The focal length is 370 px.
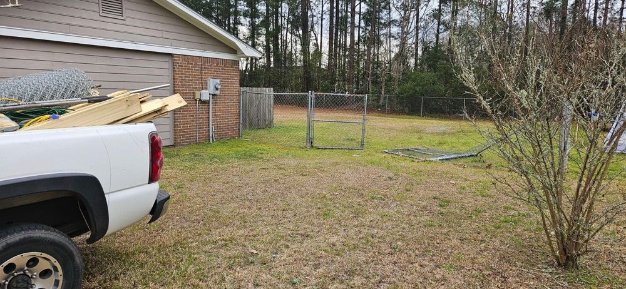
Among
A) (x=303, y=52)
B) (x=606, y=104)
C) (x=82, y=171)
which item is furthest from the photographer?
(x=303, y=52)

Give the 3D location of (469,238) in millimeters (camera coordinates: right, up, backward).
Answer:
(1559, -941, -3688)

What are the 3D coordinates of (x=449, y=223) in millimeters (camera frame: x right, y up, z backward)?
(1535, -882, -4145)

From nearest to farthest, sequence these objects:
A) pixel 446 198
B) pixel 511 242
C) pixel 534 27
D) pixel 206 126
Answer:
pixel 511 242 < pixel 534 27 < pixel 446 198 < pixel 206 126

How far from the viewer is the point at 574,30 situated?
461 cm

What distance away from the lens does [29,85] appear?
302cm

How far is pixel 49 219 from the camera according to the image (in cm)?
243

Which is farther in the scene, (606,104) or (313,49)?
(313,49)

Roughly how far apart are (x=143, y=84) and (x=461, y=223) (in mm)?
7272

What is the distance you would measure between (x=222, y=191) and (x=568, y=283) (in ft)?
13.4

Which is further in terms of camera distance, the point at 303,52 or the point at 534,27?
the point at 303,52

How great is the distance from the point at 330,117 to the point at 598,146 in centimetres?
1698

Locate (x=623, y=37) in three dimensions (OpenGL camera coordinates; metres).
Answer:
(2.44, 0.84, -2.90)

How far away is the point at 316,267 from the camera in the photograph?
3061mm

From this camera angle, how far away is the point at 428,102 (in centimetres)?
2458

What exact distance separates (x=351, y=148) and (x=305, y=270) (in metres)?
6.61

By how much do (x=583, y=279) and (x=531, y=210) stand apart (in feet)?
6.08

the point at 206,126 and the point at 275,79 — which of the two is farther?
the point at 275,79

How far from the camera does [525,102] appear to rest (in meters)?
2.77

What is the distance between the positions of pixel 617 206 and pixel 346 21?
119ft

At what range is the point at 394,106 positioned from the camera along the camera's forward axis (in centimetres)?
2609

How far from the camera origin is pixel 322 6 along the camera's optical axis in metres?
37.9

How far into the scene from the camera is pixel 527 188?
2936 mm
